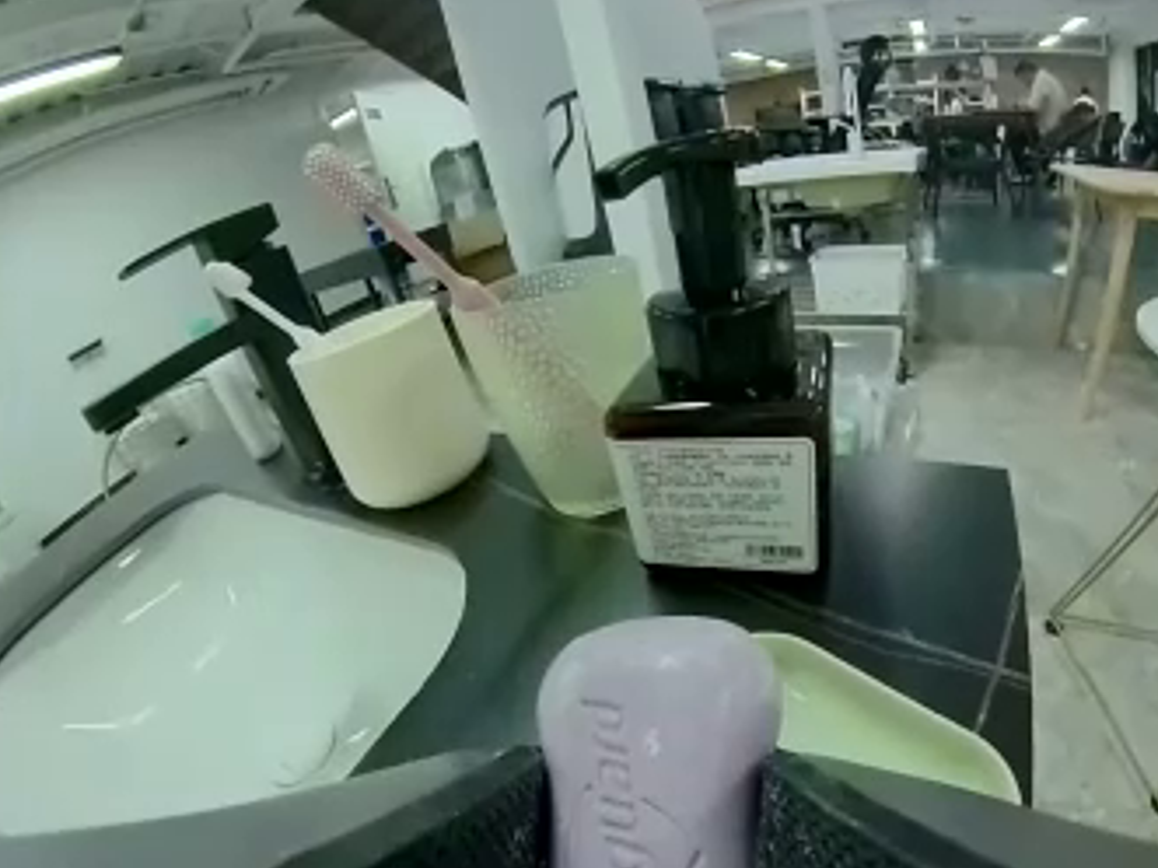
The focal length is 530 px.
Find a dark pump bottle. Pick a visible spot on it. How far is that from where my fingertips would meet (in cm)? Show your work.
Where the fingertips would meet: pixel (622, 743), depth ≈ 10.7 cm
Dark pump bottle: pixel (722, 435), depth ≈ 15.0 cm
Ahead = object depth − fingertip depth = 15.0 − 10.7 = 4.3 cm
Right of the fingertips ≈ 2.6 cm
Down from the fingertips ≈ -7.0 cm
Distance = √(ahead² + right² + down²) = √(4.3² + 2.6² + (-7.0)²) = 8.6 cm
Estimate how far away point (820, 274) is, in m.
1.817
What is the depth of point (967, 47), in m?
4.621
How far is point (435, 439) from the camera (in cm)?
26.0
